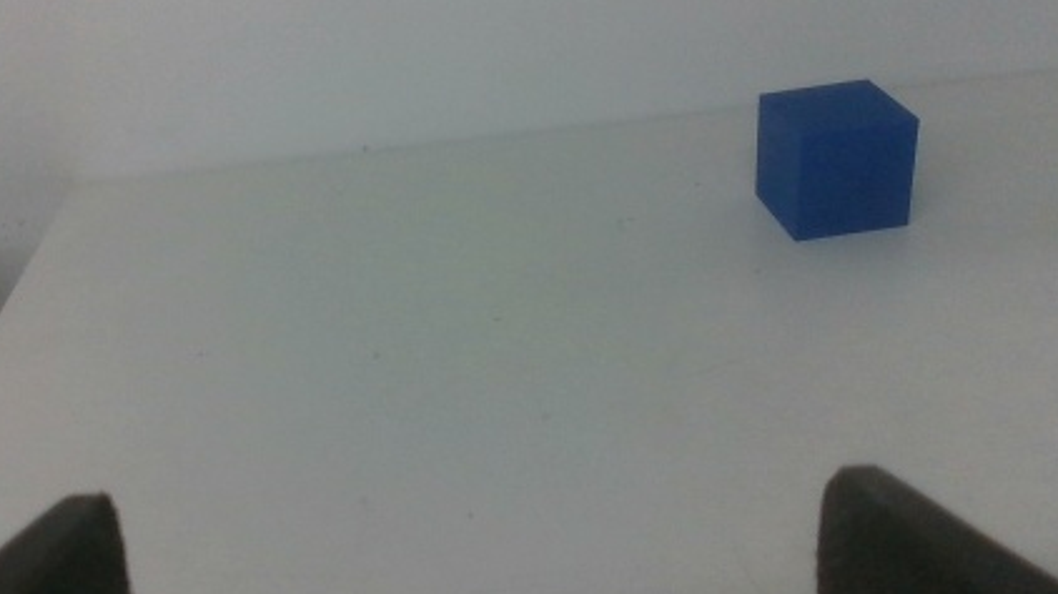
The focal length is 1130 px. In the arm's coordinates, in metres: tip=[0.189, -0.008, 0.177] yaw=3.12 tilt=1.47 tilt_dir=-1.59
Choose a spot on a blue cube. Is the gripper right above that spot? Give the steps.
Blue cube: pixel (838, 134)
Where the gripper would land: below the picture
Gap right in the picture ~ 0.153 m
Gap up in the picture ~ 0.359 m
Picture right, in the arm's axes = (cos(yaw), sin(yaw)) = (cos(3.12), sin(3.12)) = (-1.000, 0.022)
Picture up, in the arm's axes = (-sin(yaw), cos(yaw)) = (-0.022, -1.000)
Move = gap right * picture right + gap up * picture up = 0.153 * (-1.000, 0.022) + 0.359 * (-0.022, -1.000) = (-0.161, -0.356) m
New position = tip + move = (0.189, -0.008) + (-0.161, -0.356) = (0.028, -0.364) m
Length of the move = sqrt((-0.161)**2 + (-0.356)**2) = 0.391 m
Lined up (within 0.02 m)? 0.391 >= 0.02, so no
